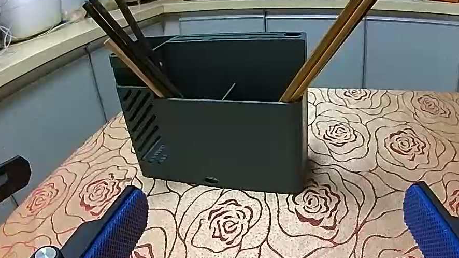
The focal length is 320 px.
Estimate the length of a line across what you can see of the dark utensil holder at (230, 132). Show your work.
Real span ≈ 17.5 cm
Edge pixels: (208, 34), (210, 185)
Span in the image = sqrt((210 - 208)^2 + (185 - 34)^2) = 151 px
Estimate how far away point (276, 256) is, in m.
0.268
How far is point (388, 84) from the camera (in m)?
1.160
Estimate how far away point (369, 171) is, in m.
0.374
